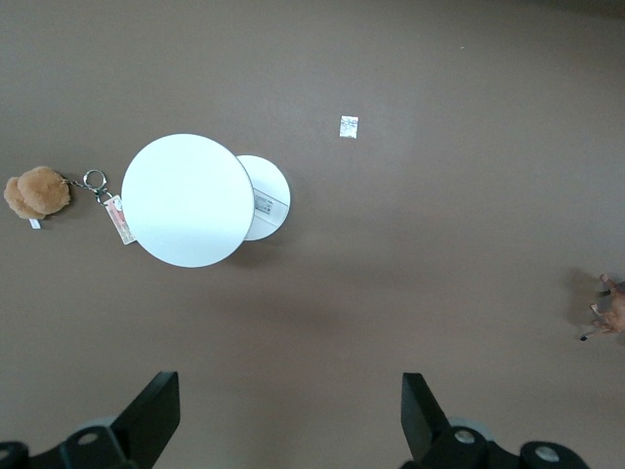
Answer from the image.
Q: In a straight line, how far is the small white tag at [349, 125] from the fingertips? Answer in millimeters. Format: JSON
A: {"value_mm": 443}
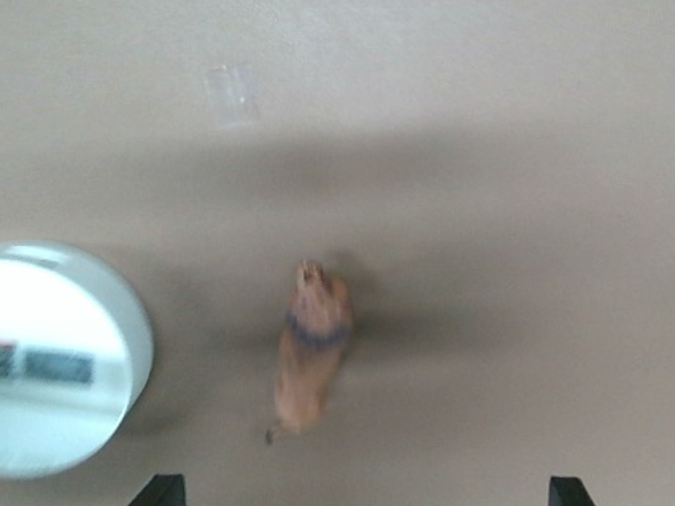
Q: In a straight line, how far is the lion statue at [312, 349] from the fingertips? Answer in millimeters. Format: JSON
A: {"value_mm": 126}
